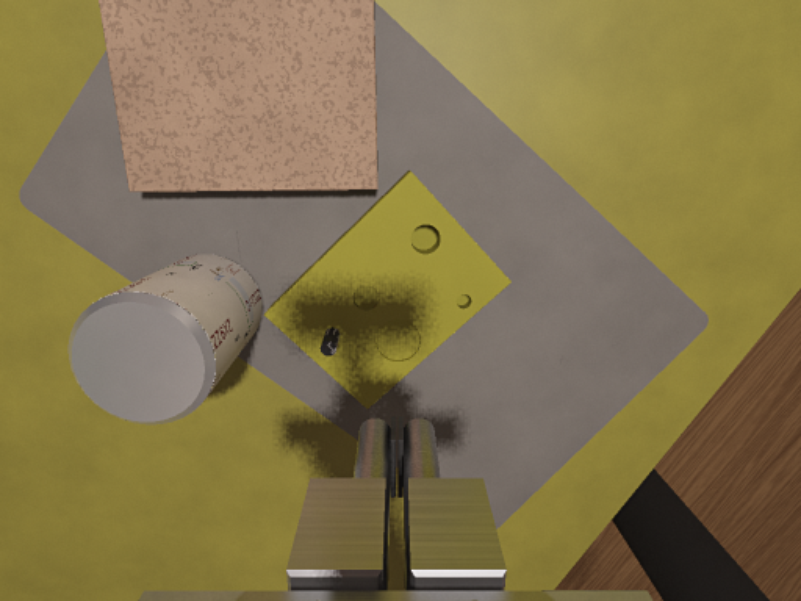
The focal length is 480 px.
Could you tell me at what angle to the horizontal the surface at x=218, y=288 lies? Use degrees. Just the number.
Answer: 90
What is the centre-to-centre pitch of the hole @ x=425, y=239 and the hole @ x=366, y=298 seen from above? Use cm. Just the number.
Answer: 6
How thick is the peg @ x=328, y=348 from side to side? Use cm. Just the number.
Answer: 1
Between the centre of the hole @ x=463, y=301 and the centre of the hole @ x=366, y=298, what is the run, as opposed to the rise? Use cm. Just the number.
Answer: 7
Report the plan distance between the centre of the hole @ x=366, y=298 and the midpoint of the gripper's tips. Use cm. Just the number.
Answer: 2
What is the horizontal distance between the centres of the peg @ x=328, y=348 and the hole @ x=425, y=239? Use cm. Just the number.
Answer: 9
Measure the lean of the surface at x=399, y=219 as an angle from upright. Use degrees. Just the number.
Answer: 90
